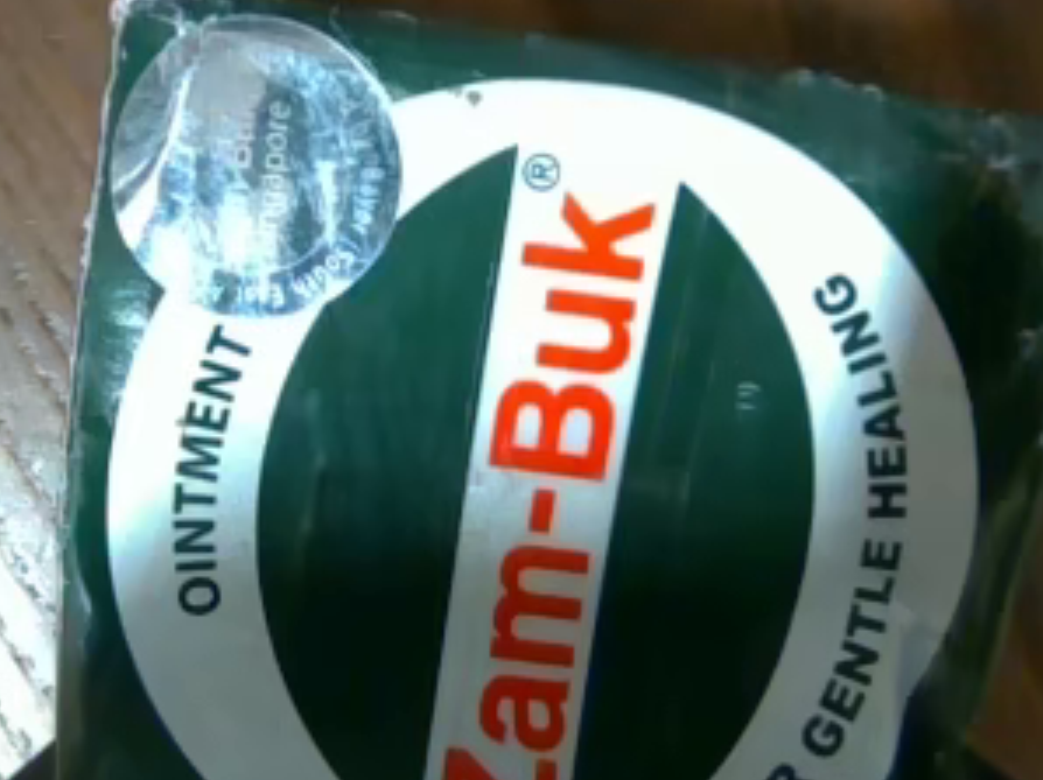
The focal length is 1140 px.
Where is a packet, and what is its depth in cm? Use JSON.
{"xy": [582, 327], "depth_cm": 7.0}
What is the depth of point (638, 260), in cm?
6.9
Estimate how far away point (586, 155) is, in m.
0.068
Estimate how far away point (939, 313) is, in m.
0.069
